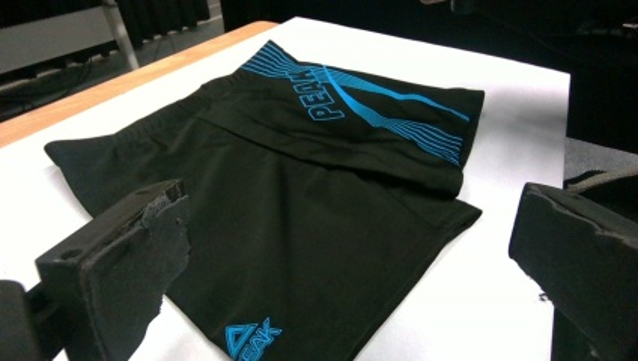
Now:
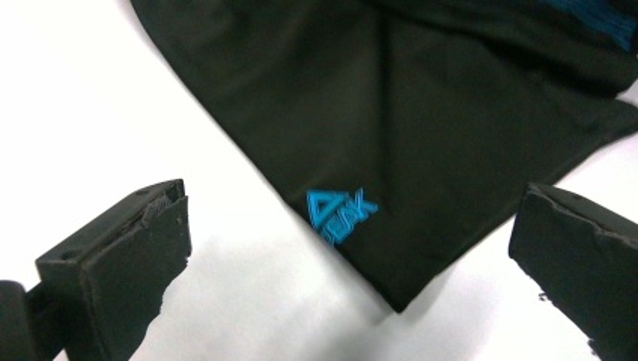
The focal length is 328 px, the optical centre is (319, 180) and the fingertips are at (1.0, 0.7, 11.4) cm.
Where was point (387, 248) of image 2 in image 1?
out of view
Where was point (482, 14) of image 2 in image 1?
[352, 151]
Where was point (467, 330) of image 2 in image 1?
out of view
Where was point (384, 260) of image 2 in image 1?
out of view
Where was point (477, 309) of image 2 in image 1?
out of view
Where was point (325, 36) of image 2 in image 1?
[235, 184]
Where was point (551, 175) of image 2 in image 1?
[415, 272]
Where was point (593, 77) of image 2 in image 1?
[435, 188]
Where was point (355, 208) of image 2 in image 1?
[264, 335]
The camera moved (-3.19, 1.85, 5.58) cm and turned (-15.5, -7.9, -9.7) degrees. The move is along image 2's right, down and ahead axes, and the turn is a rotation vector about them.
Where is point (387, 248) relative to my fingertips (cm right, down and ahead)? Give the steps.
Match in image 1: out of view, so can't triangulate
Depth by eye ≈ 14.3 cm
Right of the camera = (x − centre x) × depth ÷ focal length = (387 − 319) × 14.3 ÷ 328 = 3.0 cm
Down from the camera = (y − centre y) × depth ÷ focal length = (248 − 180) × 14.3 ÷ 328 = 3.0 cm
From the fingertips = (right, down, depth) − fingertips = (3.0, 3.0, 14.3) − (1.0, 0.7, 11.4) = (2.0, 2.3, 2.9) cm
Would closing now pinch that exact spot? no
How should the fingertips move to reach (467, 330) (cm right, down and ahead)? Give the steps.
Match in image 1: out of view, so can't triangulate
Depth by eye ≈ 13.7 cm
Right of the camera = (x − centre x) × depth ÷ focal length = (467 − 319) × 13.7 ÷ 328 = 6.2 cm
Down from the camera = (y − centre y) × depth ÷ focal length = (330 − 180) × 13.7 ÷ 328 = 6.3 cm
From the fingertips = (right, down, depth) − fingertips = (6.2, 6.3, 13.7) − (1.0, 0.7, 11.4) = (5.2, 5.6, 2.3) cm
Would closing now pinch that exact spot? no
